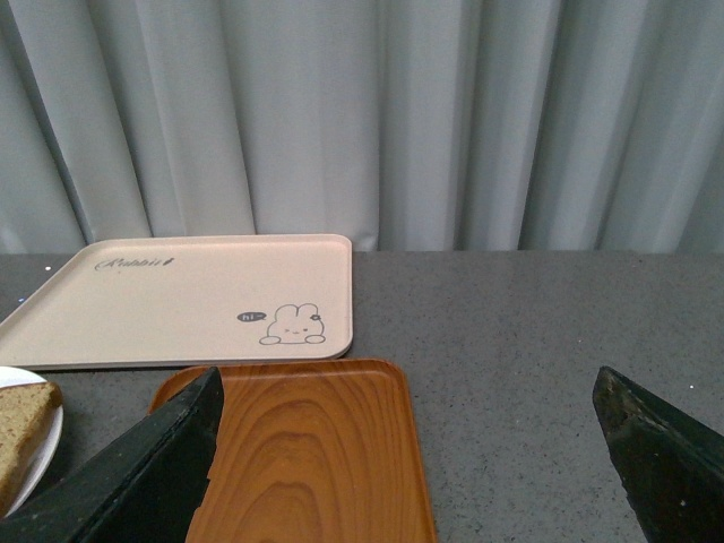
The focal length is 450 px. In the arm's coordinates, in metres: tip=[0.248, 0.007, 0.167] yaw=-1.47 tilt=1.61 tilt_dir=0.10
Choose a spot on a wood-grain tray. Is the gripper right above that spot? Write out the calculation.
Wood-grain tray: pixel (307, 464)
Going straight down, the gripper lands: below the image
Offset right in the image ≈ -0.057 m
Offset up in the image ≈ 0.160 m
Image right, in the arm's axes = (cos(yaw), sin(yaw)) = (cos(-1.47), sin(-1.47)) = (0.101, -0.995)
Image up, in the arm's axes = (-sin(yaw), cos(yaw)) = (0.995, 0.101)
Move = offset right × image right + offset up × image up = -0.057 × (0.101, -0.995) + 0.160 × (0.995, 0.101) = (0.153, 0.073) m
Target = tip + move = (0.248, 0.007) + (0.153, 0.073) = (0.401, 0.080) m
Length of the move = √(0.153² + 0.073²) = 0.170 m
Lined up (within 0.02 m)? 0.170 ≥ 0.02, so no
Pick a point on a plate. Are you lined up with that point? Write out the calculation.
Plate: pixel (48, 462)
Going straight down, the gripper lands: below the image
Offset right in the image ≈ -0.243 m
Offset up in the image ≈ 0.145 m
Image right, in the arm's axes = (cos(yaw), sin(yaw)) = (cos(-1.47), sin(-1.47)) = (0.101, -0.995)
Image up, in the arm's axes = (-sin(yaw), cos(yaw)) = (0.995, 0.101)
Move = offset right × image right + offset up × image up = -0.243 × (0.101, -0.995) + 0.145 × (0.995, 0.101) = (0.120, 0.256) m
Target = tip + move = (0.248, 0.007) + (0.120, 0.256) = (0.368, 0.263) m
Length of the move = √(0.120² + 0.256²) = 0.283 m
Lined up (within 0.02 m)? 0.283 ≥ 0.02, so no
